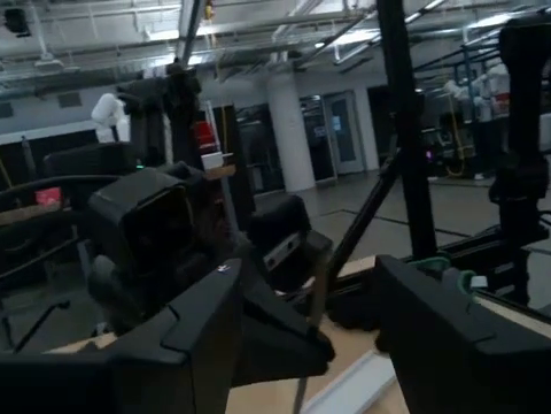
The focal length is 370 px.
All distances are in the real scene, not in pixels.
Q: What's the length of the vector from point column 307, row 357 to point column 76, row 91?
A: Around 5.49 m, point to point.
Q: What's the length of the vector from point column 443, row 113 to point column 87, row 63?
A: Around 4.63 m, point to point.
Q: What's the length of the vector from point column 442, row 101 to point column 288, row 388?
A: Around 5.54 m, point to point.
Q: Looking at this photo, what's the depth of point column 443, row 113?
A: That's 5.17 m.
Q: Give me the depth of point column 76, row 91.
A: About 4.75 m.
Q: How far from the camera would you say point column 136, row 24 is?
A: That's 4.15 m.
